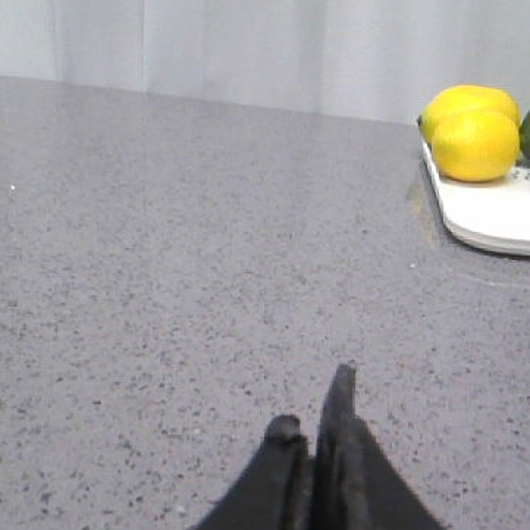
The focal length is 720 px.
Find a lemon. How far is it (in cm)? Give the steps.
Location: (476, 143)
Opposite edges: (430, 145), (518, 145)
Span in the image = 518 - 430 = 88 px
Physical span: about 6.7 cm
Distance = focal length * physical span / span in the image = 720 * 6.7 / 88 = 54.8 cm
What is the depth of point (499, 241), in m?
0.43
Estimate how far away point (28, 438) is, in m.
0.24
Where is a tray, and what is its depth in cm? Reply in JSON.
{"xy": [518, 213], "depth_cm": 50.9}
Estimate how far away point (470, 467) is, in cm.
24.7
